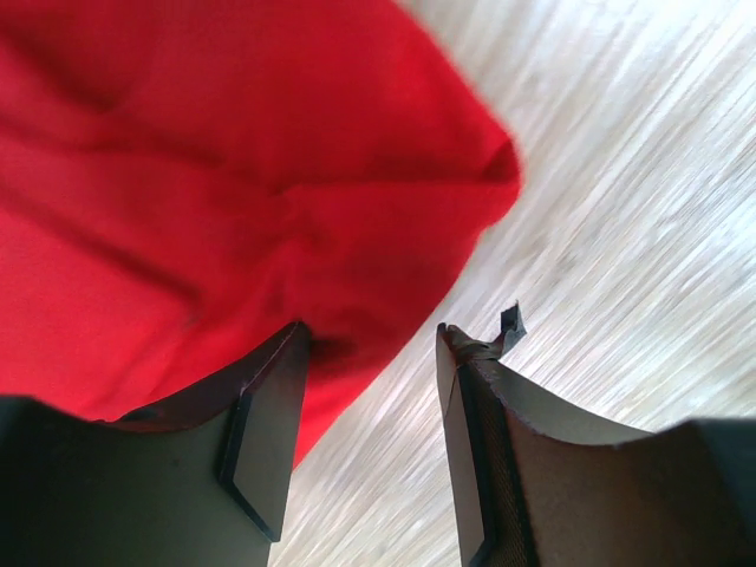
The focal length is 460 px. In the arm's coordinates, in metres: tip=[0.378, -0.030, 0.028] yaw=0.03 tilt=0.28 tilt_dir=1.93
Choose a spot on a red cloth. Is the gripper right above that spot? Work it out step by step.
Red cloth: at (227, 170)
Where the gripper would land: (374, 319)
Offset right in the picture: about -0.042 m
Offset up in the picture: about 0.051 m
Picture right, in the arm's axes = (cos(yaw), sin(yaw)) = (cos(0.03), sin(0.03)) = (1.000, 0.030)
Picture up, in the arm's axes = (-sin(yaw), cos(yaw)) = (-0.030, 1.000)
Move = offset right * picture right + offset up * picture up = -0.042 * (1.000, 0.030) + 0.051 * (-0.030, 1.000) = (-0.044, 0.050) m
New position = tip + move = (0.378, -0.030) + (-0.044, 0.050) = (0.334, 0.020) m
Distance to move = sqrt((-0.044)^2 + 0.050^2) = 0.067 m
Lined up (within 0.02 m)? 0.067 >= 0.02, so no
